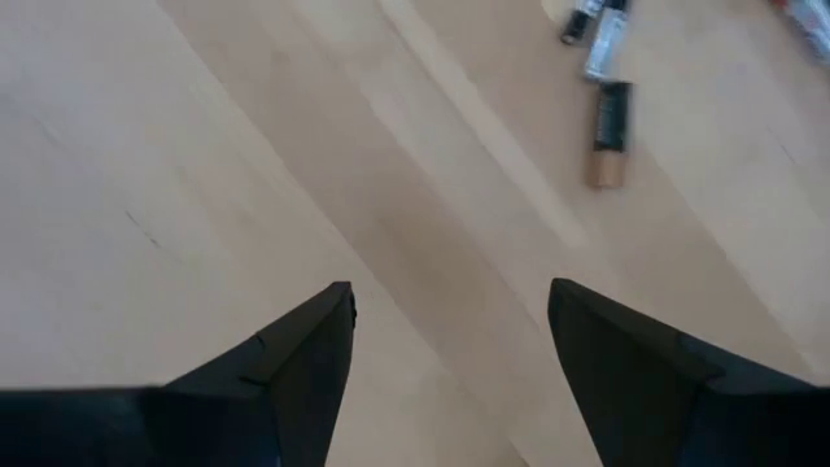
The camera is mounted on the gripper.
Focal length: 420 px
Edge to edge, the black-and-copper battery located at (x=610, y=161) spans 0.6 in.
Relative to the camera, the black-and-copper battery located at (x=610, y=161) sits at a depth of 7.5 in.
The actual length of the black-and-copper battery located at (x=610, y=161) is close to 1.9 in.
